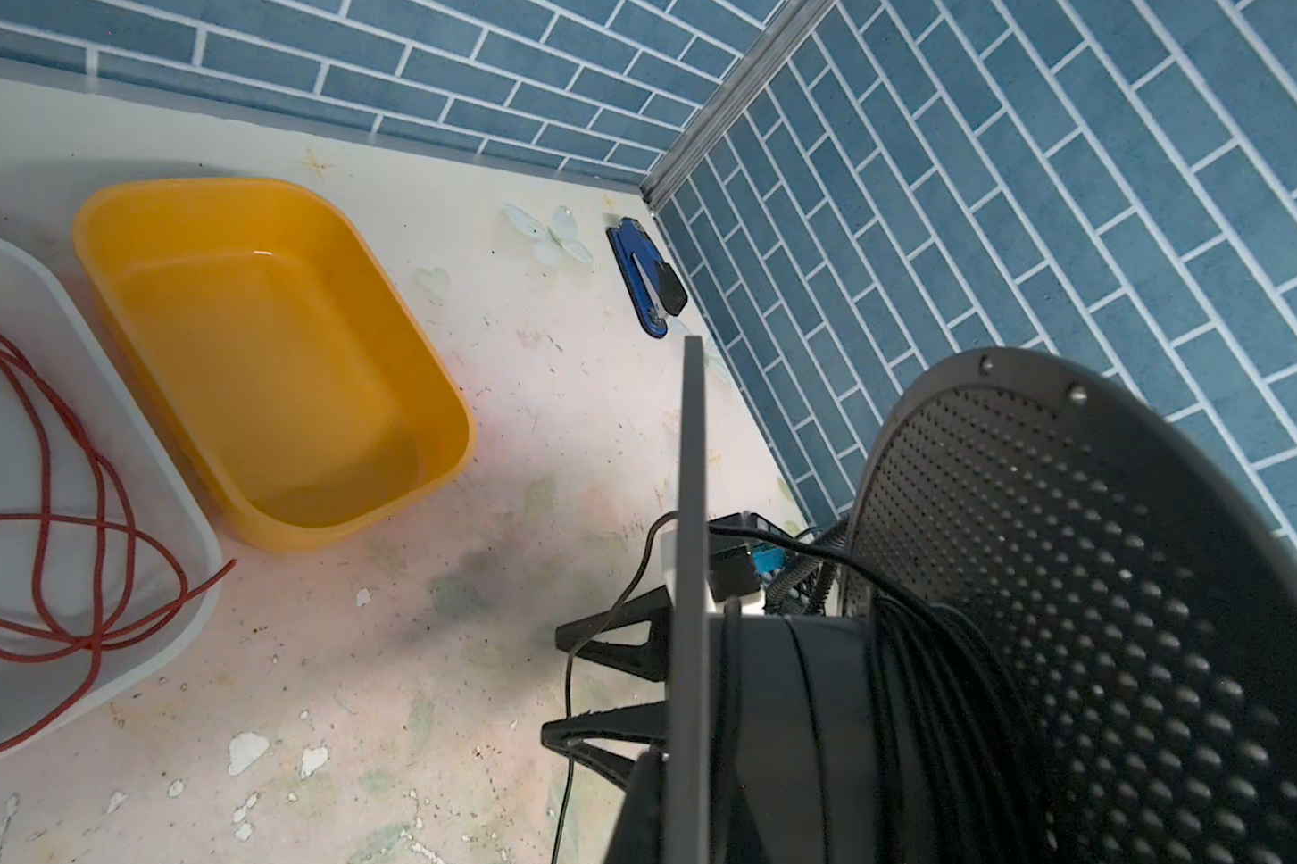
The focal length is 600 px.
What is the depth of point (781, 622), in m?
0.13
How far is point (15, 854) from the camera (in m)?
0.27
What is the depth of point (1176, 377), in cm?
58.6
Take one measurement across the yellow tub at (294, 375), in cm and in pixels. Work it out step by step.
Physical size ≈ 17.6 cm
Edge pixels: (157, 410), (381, 267)
Size in the image = sqrt((381 - 157)^2 + (410 - 267)^2) = 266 px
